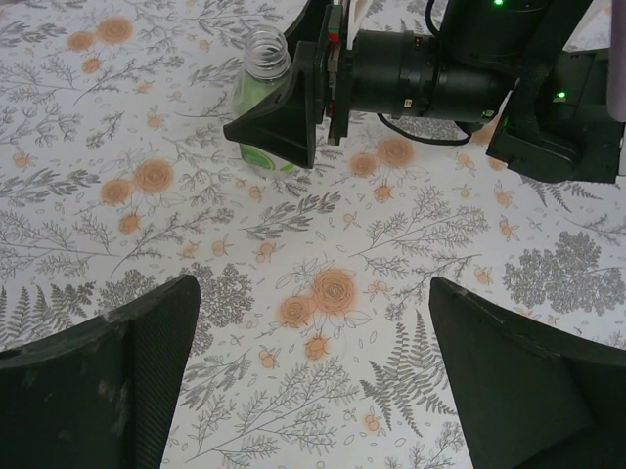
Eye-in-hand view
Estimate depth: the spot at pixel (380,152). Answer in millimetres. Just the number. 425
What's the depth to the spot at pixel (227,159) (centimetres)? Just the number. 41.1
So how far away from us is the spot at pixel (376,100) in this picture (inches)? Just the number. 10.5
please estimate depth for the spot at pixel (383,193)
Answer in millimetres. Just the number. 410
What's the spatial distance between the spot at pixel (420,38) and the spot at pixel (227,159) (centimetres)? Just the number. 23.0
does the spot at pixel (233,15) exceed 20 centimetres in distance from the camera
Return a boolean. true
